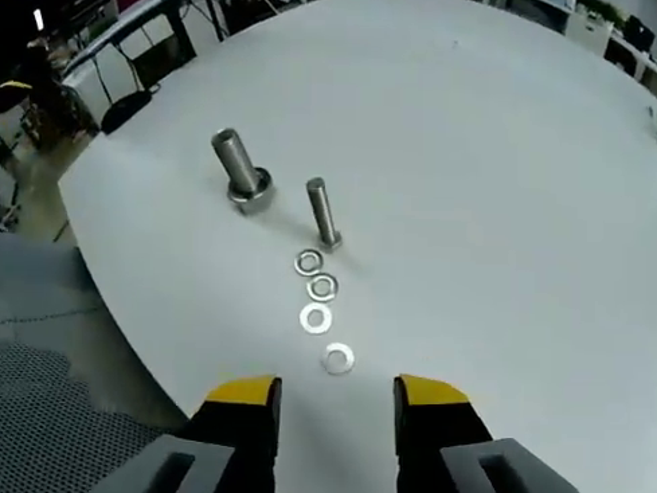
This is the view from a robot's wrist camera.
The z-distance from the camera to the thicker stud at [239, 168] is 18.3 cm.
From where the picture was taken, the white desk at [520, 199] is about 19.1 cm away.
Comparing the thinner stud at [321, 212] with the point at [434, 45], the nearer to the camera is the thinner stud at [321, 212].
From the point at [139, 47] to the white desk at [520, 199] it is 226.0 cm.
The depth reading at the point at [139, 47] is 127.0 cm.
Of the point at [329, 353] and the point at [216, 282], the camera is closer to the point at [329, 353].
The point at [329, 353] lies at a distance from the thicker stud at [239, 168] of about 13.3 cm.
